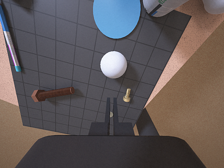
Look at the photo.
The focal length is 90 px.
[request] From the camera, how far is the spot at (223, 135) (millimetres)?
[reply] 1209 millimeters
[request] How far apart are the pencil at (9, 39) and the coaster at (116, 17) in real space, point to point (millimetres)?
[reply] 237 millimeters
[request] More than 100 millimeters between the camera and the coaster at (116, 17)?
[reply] Yes
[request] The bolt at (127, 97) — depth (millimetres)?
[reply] 234 millimeters
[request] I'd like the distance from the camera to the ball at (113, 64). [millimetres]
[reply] 158 millimeters
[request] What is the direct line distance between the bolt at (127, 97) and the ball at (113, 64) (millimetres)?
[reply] 111 millimeters
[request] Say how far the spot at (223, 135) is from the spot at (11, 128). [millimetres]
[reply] 3008 millimeters
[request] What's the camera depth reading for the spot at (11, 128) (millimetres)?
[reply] 1247 millimeters
